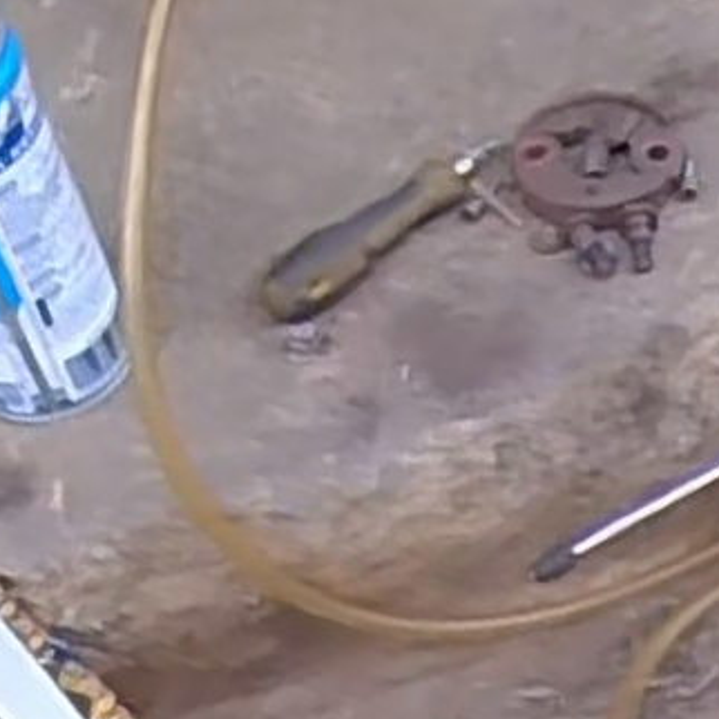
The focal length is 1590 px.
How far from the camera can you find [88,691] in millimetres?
557

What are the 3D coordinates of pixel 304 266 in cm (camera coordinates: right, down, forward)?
(-2.1, -3.7, 64.5)

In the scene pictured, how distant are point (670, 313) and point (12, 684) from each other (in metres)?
0.28

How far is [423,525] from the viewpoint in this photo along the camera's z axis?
2.029ft

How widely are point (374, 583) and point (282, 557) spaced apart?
4.4cm

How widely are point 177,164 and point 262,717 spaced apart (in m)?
0.25

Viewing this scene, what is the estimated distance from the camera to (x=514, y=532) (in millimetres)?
630

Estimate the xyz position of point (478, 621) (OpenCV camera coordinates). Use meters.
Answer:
(0.050, 0.109, 0.660)

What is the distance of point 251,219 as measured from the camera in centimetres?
70.3

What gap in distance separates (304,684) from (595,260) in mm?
212

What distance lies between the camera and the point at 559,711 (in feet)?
2.17

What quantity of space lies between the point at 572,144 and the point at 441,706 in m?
0.24

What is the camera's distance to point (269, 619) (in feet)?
2.08

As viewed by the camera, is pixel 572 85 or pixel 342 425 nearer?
pixel 342 425

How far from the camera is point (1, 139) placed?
0.55 metres

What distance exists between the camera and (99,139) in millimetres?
776

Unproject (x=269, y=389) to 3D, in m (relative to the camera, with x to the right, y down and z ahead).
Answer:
(-0.035, 0.012, 0.636)

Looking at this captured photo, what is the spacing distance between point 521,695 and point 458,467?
0.386 feet

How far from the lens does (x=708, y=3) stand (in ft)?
2.44
